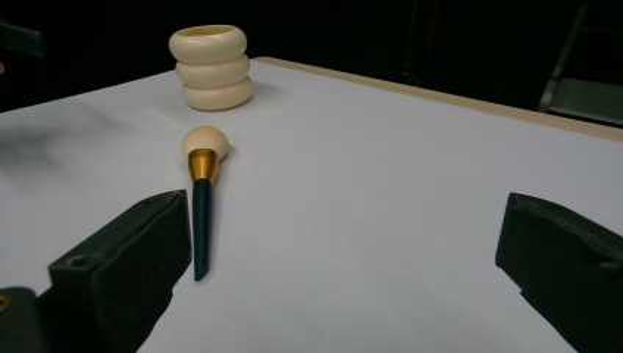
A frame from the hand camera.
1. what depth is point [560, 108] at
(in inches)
57.8 inches.
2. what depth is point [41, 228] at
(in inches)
10.3 inches.
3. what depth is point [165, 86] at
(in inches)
21.8 inches.
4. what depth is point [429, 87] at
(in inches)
71.2 inches.
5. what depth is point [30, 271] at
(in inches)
8.9 inches.
